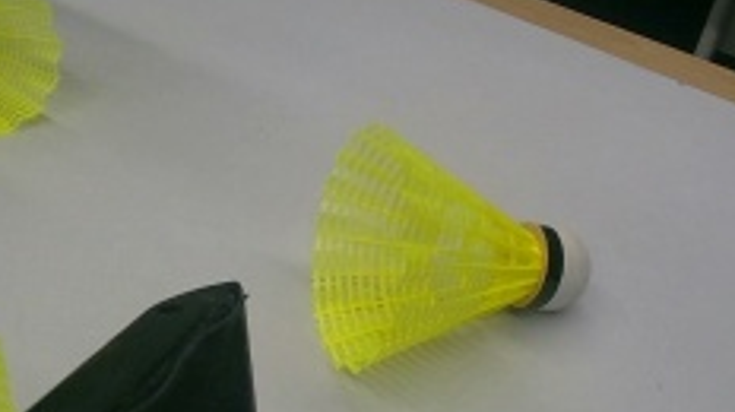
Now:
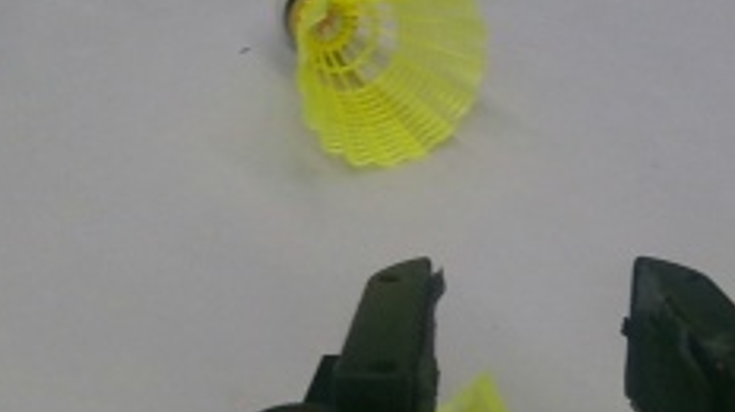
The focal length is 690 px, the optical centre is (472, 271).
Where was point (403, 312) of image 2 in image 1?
on the gripper
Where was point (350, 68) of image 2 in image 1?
out of view
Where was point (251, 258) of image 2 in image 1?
out of view
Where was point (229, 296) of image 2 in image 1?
out of view
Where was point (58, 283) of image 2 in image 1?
out of view
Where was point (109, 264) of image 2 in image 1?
out of view
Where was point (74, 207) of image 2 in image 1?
out of view
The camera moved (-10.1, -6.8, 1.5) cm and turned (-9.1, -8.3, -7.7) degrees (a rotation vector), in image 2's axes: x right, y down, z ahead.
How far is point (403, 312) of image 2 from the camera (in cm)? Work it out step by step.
Same point in image 1: it moves with the camera, so can't triangulate
Estimated depth ≈ 8.8 cm
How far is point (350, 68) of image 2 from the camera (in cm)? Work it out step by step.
Same point in image 1: out of view, so can't triangulate
Estimated depth ≈ 24.8 cm
